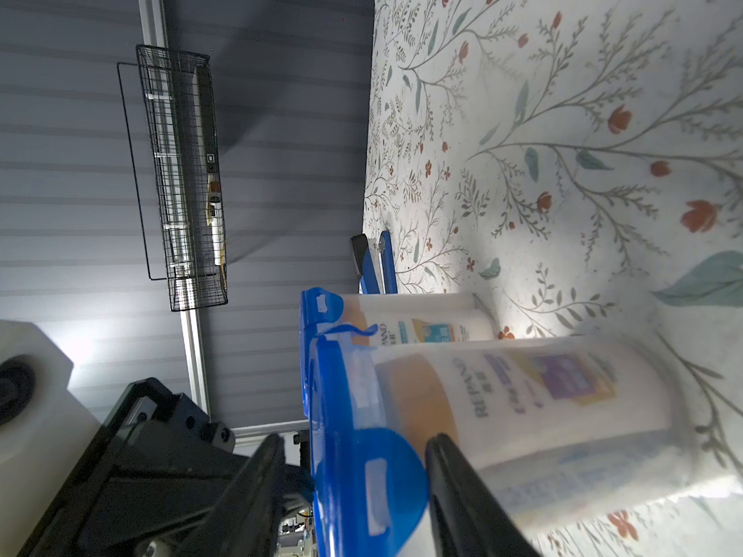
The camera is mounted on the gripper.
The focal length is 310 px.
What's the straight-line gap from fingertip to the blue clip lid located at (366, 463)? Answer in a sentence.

The blue clip lid located at (366, 463) lies roughly 0.3 inches from the fingertips.

